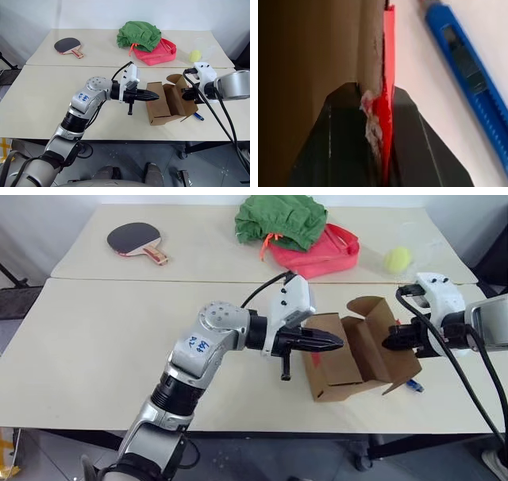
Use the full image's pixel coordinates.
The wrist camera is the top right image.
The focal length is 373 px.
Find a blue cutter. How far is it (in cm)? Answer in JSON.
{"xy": [477, 95], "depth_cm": 17.8}
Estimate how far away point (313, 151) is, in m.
0.065
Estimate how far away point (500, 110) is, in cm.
17.5
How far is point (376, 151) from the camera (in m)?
0.066
